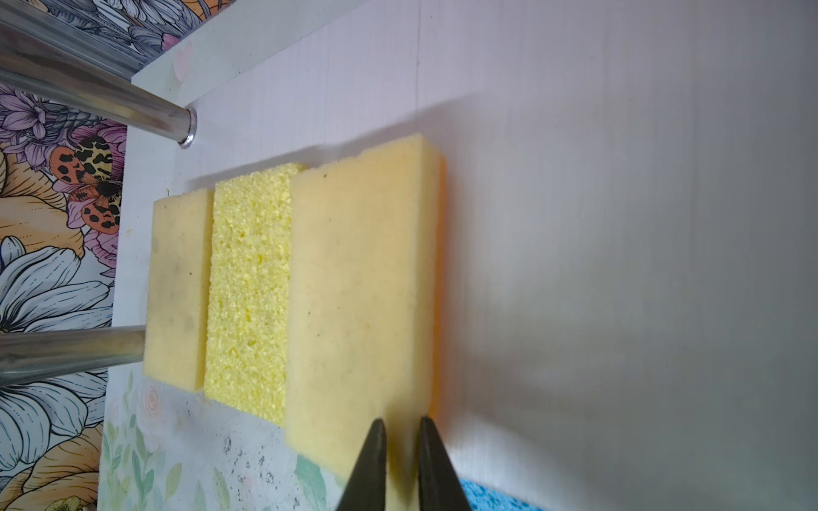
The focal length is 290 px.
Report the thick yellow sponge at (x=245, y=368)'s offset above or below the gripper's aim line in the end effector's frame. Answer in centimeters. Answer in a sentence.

It's 2.9 centimetres down.

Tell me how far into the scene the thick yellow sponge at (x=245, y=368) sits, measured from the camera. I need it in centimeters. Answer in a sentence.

Its depth is about 15.8 centimetres.

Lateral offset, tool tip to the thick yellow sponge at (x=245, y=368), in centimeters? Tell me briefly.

Approximately 8.7 centimetres to the left.

